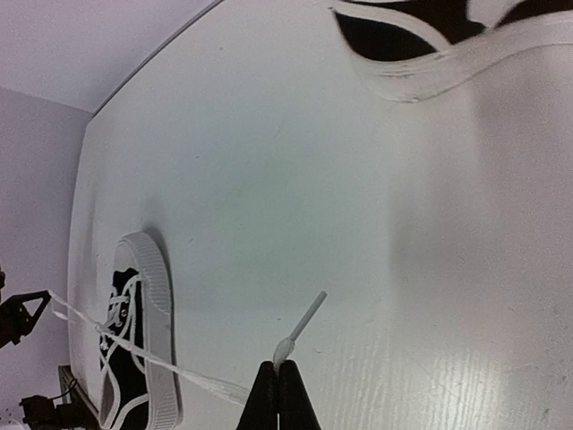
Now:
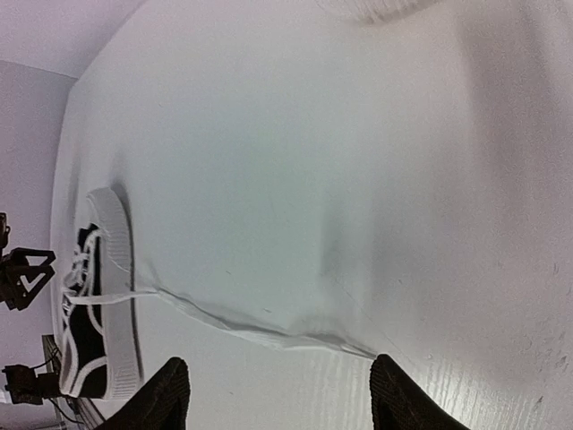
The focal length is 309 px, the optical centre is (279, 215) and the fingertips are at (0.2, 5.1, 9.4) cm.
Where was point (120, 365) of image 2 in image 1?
[161, 401]
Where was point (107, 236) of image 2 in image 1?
[148, 280]
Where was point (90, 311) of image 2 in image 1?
[133, 351]
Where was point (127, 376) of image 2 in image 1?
[167, 411]
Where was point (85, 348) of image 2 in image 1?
[128, 387]
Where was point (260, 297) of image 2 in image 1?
[311, 341]
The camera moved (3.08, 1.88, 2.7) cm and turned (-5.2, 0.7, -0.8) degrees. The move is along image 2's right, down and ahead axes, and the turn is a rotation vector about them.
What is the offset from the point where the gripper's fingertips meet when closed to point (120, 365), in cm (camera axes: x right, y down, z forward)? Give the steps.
Match in image 1: (161, 401)
Lens distortion: too large to triangulate
Depth ~ 26.6 cm
Right of the camera ~ -16.6 cm
Down from the camera ~ 15.5 cm
From the fingertips = (right, down, depth) - fingertips = (-16.6, 15.5, 26.6) - (0.2, 5.1, 9.4) = (-16.8, 10.4, 17.2) cm
Would the fingertips close on that exact spot? no
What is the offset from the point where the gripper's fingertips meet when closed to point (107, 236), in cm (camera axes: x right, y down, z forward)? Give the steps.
Match in image 1: (148, 280)
Lens distortion: too large to triangulate
Depth ~ 28.4 cm
Right of the camera ~ -17.7 cm
Down from the camera ~ 2.1 cm
From the fingertips = (right, down, depth) - fingertips = (-17.7, 2.1, 28.4) - (0.2, 5.1, 9.4) = (-17.9, -3.0, 19.0) cm
Would the fingertips close on that exact spot? no
